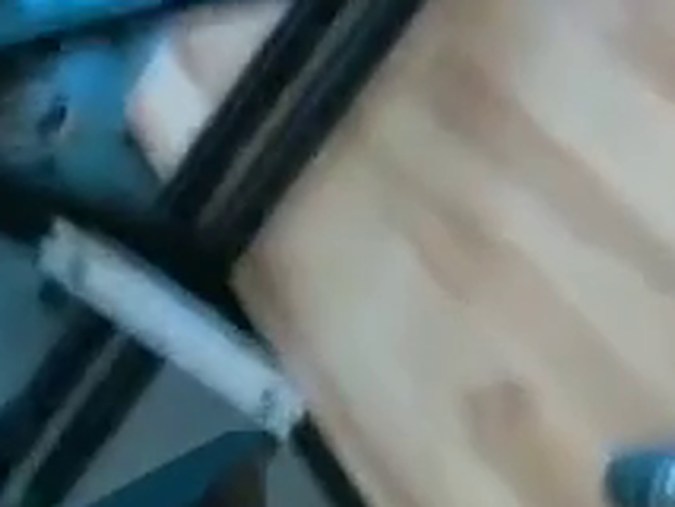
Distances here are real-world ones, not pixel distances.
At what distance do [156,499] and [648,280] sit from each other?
35.7 centimetres

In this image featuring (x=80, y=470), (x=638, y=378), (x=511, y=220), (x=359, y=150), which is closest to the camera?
(x=638, y=378)

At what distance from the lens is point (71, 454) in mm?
651

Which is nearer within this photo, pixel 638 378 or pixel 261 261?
pixel 638 378

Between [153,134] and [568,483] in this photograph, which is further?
[153,134]

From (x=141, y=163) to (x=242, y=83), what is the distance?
108 millimetres

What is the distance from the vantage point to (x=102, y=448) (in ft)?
2.139

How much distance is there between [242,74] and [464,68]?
5.80 inches

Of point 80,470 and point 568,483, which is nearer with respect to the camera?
point 568,483

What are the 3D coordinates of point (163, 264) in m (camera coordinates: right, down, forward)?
(-0.091, 0.007, 0.583)

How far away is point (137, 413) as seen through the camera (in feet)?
2.088

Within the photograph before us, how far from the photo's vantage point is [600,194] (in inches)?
17.48

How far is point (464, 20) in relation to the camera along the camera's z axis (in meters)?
0.533

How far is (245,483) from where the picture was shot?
10.3 cm

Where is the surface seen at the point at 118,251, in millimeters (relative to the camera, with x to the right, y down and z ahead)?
(-110, 0, 562)

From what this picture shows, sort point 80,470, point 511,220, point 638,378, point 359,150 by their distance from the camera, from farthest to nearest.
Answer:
1. point 80,470
2. point 359,150
3. point 511,220
4. point 638,378

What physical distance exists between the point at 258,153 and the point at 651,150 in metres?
0.241

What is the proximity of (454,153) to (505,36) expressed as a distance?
0.063 m

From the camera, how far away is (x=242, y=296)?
1.959 ft

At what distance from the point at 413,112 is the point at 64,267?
0.191 metres

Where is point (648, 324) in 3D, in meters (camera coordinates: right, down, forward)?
(0.128, 0.029, 0.411)

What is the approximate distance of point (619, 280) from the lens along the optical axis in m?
0.426

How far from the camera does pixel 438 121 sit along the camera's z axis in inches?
20.70
